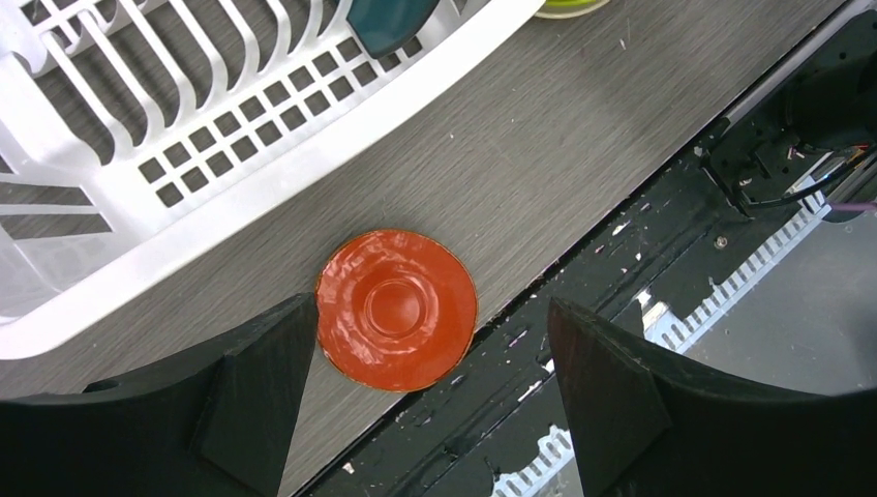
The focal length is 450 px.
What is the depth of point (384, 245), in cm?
32.1
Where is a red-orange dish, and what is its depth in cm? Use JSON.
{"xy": [396, 309], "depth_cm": 32.9}
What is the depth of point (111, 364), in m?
0.315
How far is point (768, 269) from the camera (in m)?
0.384
